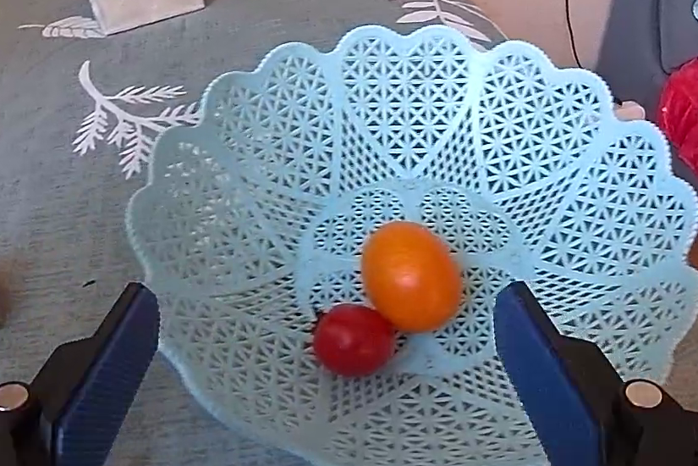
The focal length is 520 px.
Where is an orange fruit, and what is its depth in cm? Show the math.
Pixel: (409, 270)
Edges: (380, 226), (439, 326)
Size in the image = sqrt((439 - 380)^2 + (326 - 226)^2) = 116 px
Actual size: about 4.3 cm
Depth = focal length * actual size / size in the image = 520 * 4.3 / 116 = 19.3 cm
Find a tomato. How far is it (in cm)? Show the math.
Pixel: (353, 339)
Edges: (313, 336), (393, 344)
Size in the image = sqrt((393 - 313)^2 + (344 - 336)^2) = 80 px
Actual size: about 2.8 cm
Depth = focal length * actual size / size in the image = 520 * 2.8 / 80 = 18.2 cm
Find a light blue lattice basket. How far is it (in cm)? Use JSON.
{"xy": [508, 152], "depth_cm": 24.7}
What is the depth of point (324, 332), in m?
0.17
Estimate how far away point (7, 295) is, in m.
0.21
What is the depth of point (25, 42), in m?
0.39
